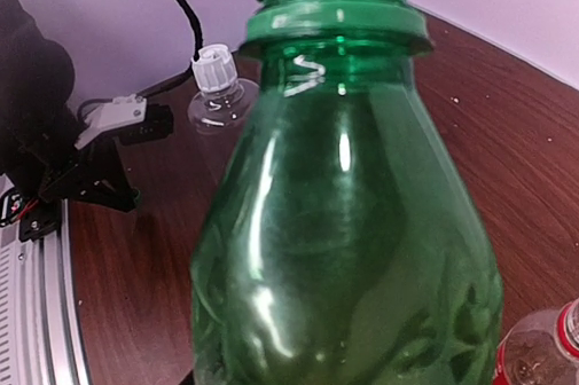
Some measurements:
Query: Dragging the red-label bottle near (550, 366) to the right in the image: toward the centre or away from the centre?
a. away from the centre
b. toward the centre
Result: a
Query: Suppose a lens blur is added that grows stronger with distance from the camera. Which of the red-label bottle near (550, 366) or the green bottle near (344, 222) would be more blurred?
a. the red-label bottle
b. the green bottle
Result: a
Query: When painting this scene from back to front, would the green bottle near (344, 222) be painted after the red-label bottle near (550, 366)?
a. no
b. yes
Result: b
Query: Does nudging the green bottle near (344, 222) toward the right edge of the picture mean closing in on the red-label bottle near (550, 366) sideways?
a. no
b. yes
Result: b
